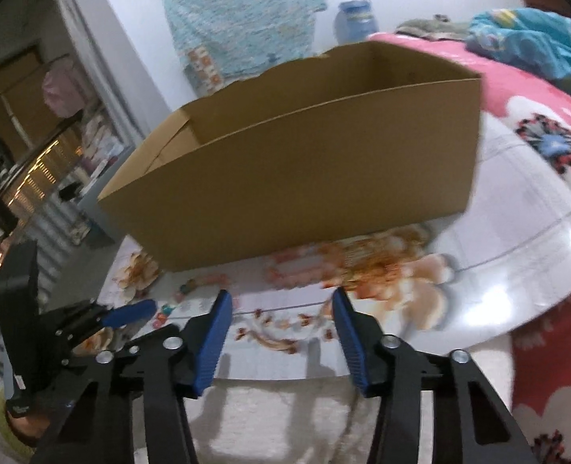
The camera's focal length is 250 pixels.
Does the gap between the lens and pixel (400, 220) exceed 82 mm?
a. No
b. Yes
b
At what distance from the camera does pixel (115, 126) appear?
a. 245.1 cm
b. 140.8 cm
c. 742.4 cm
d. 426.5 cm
b
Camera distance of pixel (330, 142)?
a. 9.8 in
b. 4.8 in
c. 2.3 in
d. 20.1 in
b
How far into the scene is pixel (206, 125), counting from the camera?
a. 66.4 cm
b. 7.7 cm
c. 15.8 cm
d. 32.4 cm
d
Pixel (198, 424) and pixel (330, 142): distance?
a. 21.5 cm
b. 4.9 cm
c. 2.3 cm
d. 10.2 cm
a
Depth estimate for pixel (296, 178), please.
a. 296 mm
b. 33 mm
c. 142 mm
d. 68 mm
c
